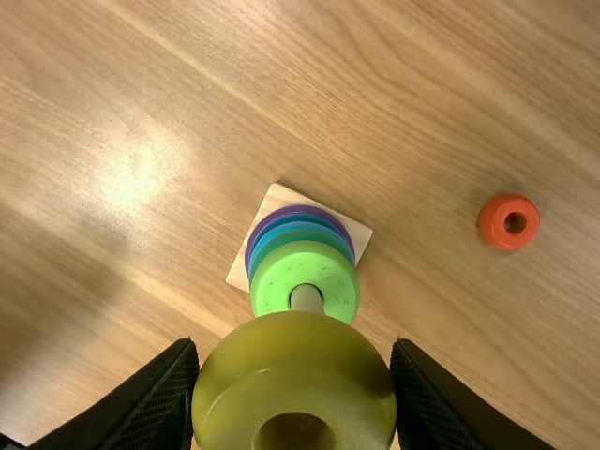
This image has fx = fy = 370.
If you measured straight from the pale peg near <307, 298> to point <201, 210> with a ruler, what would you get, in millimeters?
153 millimeters.

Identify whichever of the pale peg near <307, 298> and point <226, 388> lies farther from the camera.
The pale peg near <307, 298>.

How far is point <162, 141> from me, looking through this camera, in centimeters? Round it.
27 centimeters.

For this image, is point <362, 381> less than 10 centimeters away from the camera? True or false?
True.

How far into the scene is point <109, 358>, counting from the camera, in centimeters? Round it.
30 centimeters.

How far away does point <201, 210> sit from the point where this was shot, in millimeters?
283 millimeters.

